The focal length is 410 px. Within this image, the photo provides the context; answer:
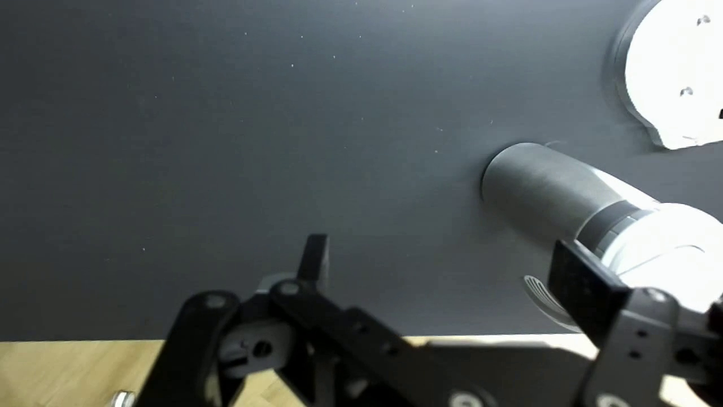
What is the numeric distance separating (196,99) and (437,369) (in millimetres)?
444

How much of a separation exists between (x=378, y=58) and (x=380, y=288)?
275mm

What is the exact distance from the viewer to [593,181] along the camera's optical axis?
329mm

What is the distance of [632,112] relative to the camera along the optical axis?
0.467 m

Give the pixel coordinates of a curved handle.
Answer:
(544,299)

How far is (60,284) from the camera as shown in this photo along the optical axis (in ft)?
1.659

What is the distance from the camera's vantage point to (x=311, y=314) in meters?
0.102

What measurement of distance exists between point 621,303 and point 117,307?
0.561m

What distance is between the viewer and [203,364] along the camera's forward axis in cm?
8.6

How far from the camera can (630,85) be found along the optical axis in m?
0.448

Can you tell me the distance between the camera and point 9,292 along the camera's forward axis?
1.660 feet

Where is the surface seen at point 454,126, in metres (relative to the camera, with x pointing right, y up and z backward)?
(0.102, 0.089, -0.468)

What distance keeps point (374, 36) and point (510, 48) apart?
148mm

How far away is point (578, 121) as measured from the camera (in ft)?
1.549

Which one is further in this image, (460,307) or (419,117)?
(460,307)

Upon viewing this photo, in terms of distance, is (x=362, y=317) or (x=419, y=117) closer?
(x=362, y=317)

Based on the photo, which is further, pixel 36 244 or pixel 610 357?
pixel 36 244

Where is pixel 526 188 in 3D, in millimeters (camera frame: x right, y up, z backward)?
(151, 16, -384)
